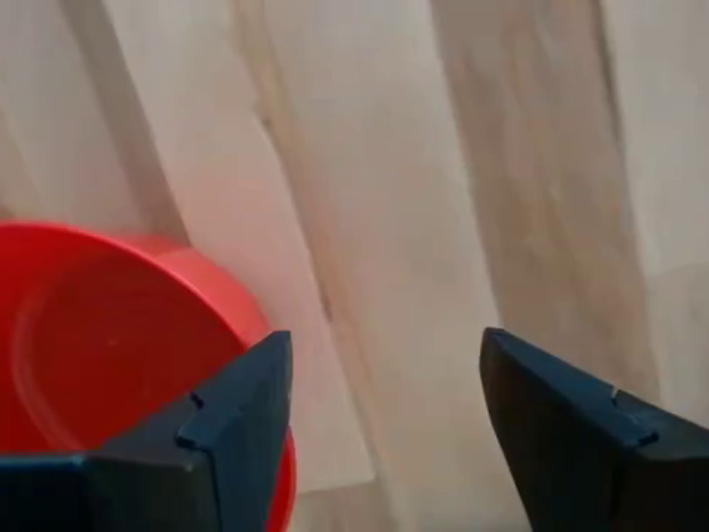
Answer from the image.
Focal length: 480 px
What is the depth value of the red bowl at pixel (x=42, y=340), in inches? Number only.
6.5

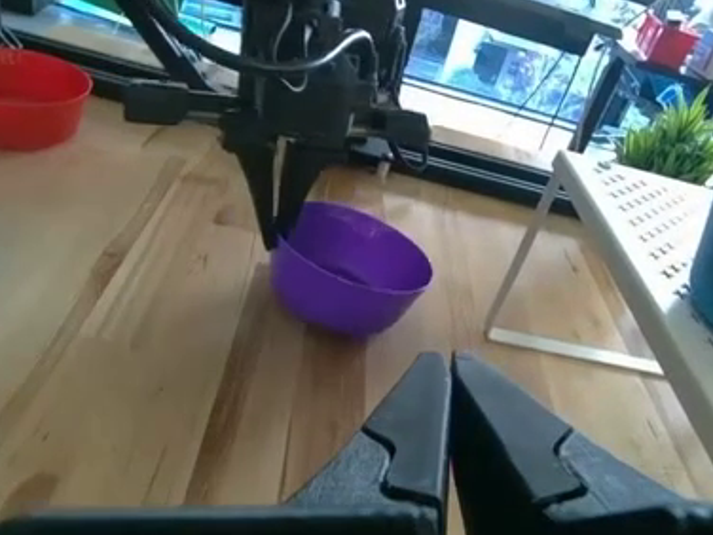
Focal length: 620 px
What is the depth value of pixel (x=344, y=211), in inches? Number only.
18.2

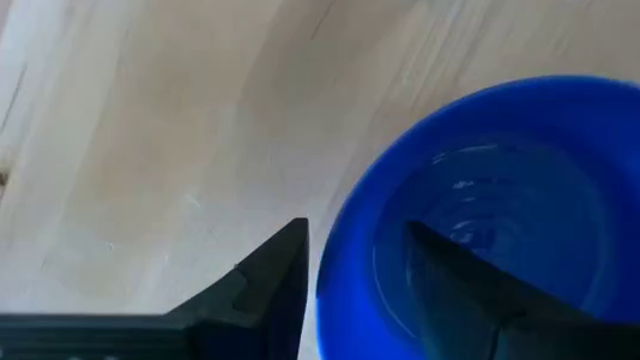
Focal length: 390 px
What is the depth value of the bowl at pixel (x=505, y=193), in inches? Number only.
5.0

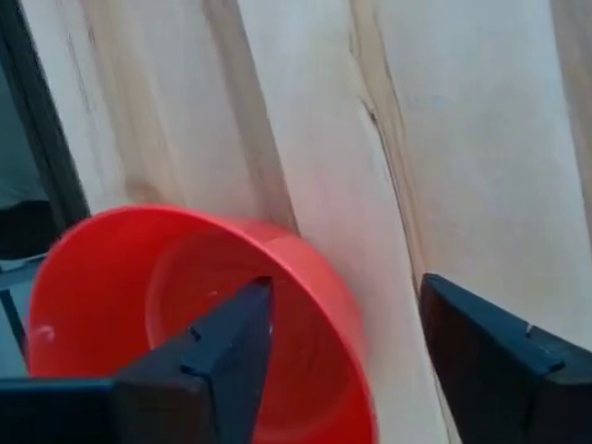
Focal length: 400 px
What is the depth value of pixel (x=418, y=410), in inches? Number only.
5.6

